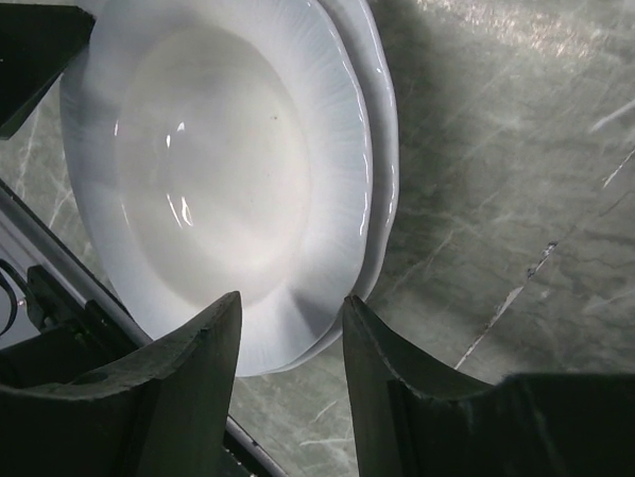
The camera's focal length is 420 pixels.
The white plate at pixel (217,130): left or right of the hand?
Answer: left
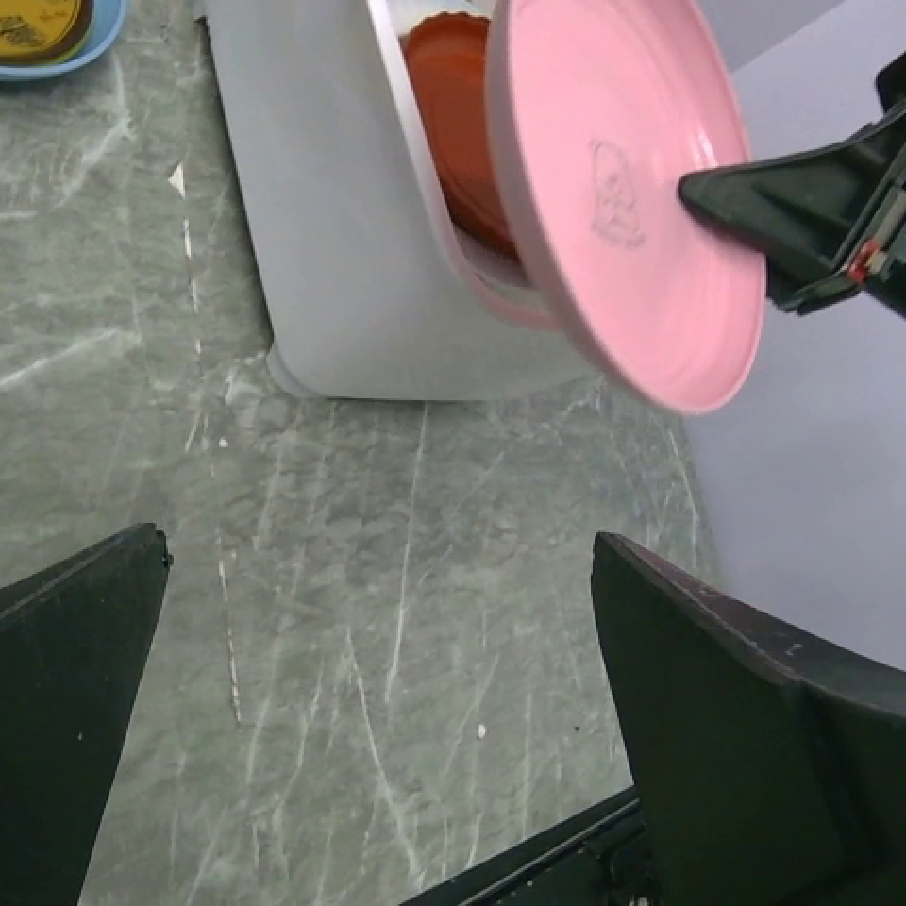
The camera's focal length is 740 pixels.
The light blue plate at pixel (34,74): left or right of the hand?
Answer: left
